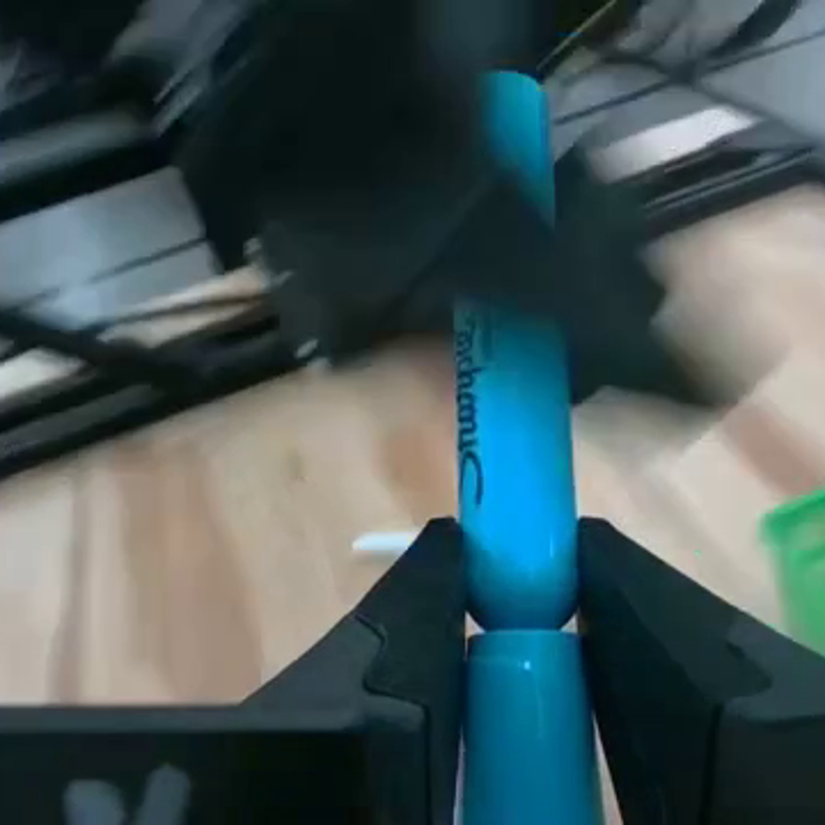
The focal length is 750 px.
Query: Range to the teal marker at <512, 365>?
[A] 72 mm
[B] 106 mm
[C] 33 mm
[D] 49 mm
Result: [B] 106 mm
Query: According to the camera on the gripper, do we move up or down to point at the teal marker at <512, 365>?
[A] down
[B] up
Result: [B] up
